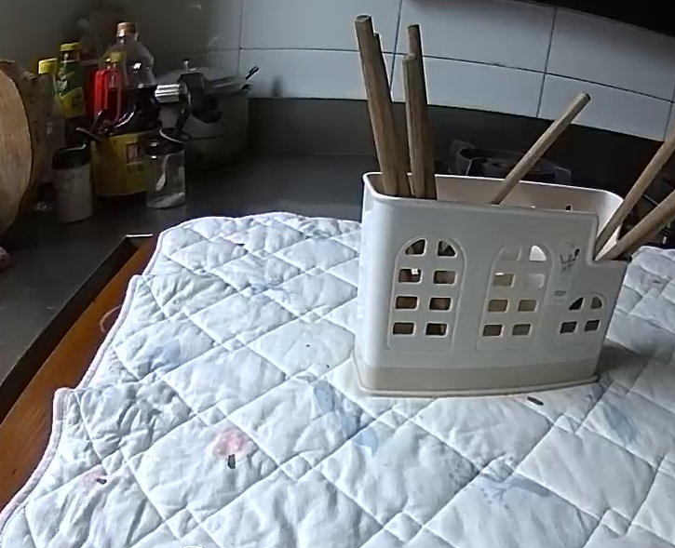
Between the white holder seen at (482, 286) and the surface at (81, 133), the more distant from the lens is the surface at (81, 133).
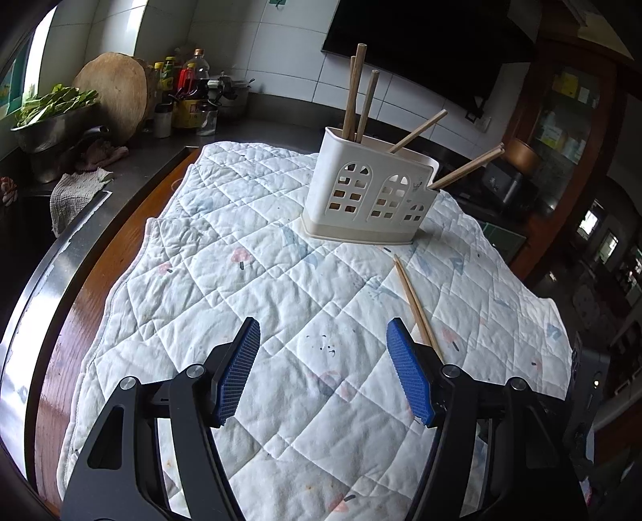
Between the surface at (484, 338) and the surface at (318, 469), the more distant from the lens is the surface at (484, 338).
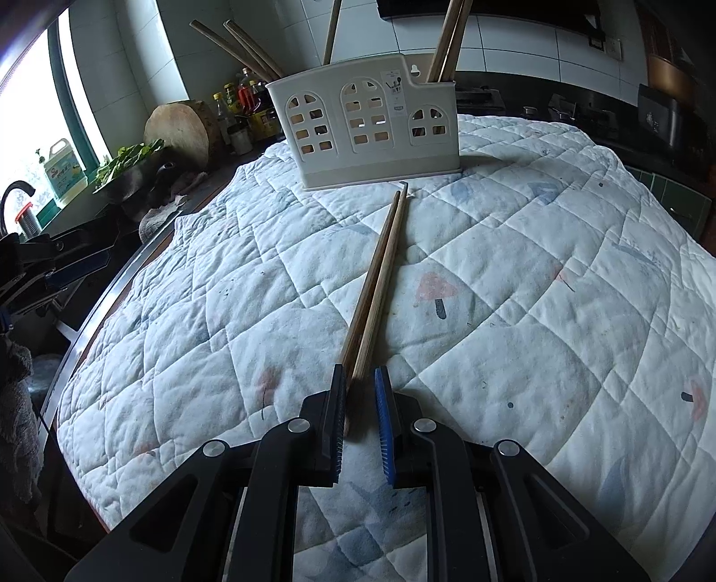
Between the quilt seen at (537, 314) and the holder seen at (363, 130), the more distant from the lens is the holder.
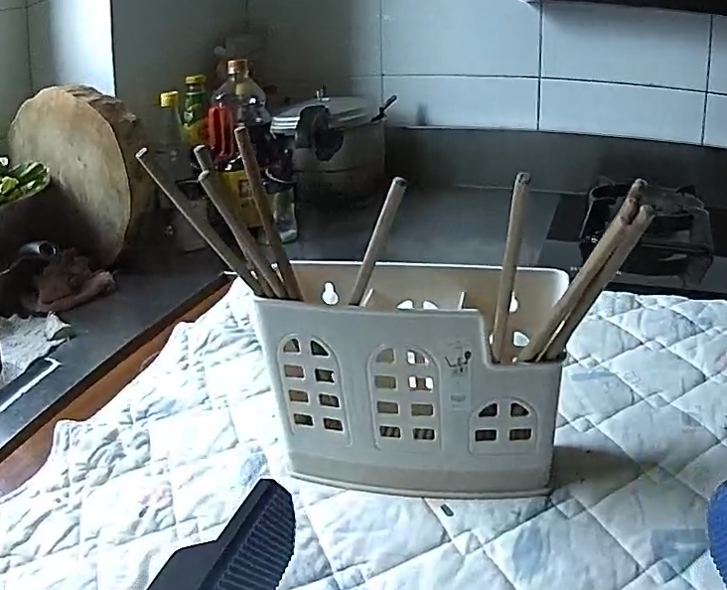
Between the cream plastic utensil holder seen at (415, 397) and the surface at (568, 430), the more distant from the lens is the surface at (568, 430).
